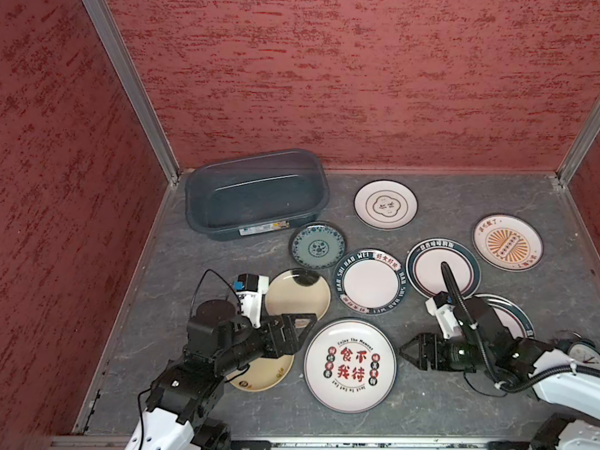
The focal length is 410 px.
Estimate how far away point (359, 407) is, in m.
0.804
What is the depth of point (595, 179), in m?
1.161
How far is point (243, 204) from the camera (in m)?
1.171
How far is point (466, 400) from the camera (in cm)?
83.2
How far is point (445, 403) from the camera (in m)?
0.830
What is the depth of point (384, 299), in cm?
96.5
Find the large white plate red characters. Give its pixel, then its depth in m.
(349, 365), 0.869 m
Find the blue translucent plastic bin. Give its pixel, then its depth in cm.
(225, 198), 118.4 cm
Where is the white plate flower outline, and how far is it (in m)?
(386, 204), 1.162 m
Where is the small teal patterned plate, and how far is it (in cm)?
(316, 245), 107.5 cm
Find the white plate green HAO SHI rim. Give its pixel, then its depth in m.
(367, 281), 1.004 m
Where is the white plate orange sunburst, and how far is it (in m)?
(509, 242), 1.084 m
